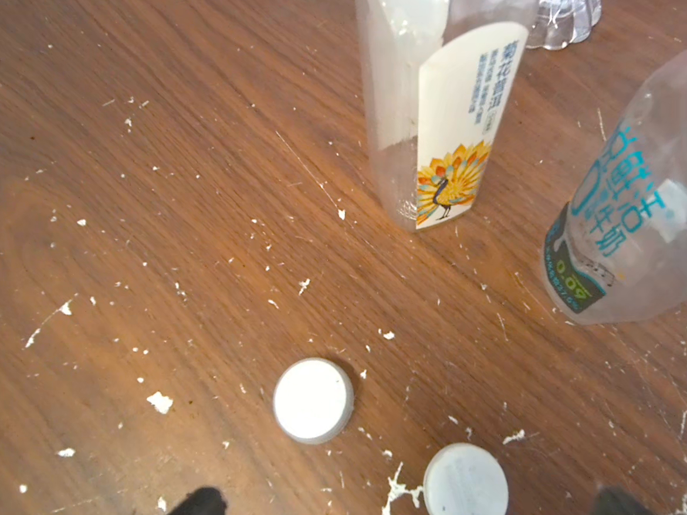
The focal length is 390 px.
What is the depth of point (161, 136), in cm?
27.5
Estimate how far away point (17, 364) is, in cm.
21.9
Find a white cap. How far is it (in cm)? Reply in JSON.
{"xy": [464, 478], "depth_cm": 19.5}
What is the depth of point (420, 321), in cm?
23.4
